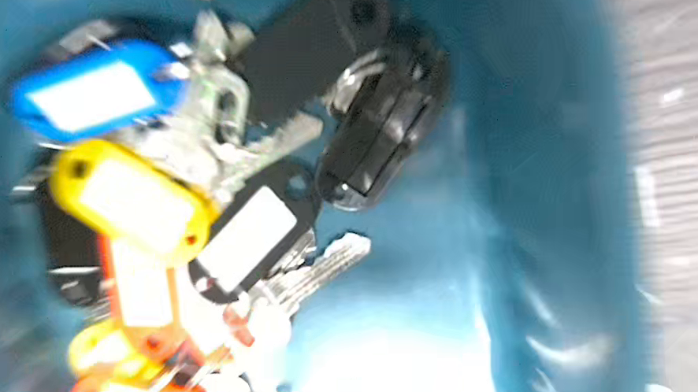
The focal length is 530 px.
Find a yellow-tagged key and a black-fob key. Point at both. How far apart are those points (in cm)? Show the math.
Yellow-tagged key: pixel (109, 185), depth ≈ 14.9 cm
Black-fob key: pixel (272, 212), depth ≈ 15.1 cm
Gap in the image plane ≈ 4.6 cm
Depth gap = 15.1 - 14.9 = 0.2 cm
Total distance = sqrt(gap in the image plane^2 + depth gap^2) = sqrt(4.6^2 + 0.2^2) = 4.6 cm
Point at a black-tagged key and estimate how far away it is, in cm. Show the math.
Position in the image: (398, 103)
Opposite edges: (349, 103), (414, 148)
Apparent size = sqrt((414 - 349)^2 + (148 - 103)^2) = 79 px
Actual size ≈ 2.1 cm
Distance from the camera = focal length * actual size / apparent size = 530 * 2.1 / 79 = 14.1 cm
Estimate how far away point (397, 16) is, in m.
0.134
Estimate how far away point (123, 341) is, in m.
0.170
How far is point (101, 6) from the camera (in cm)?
12.7
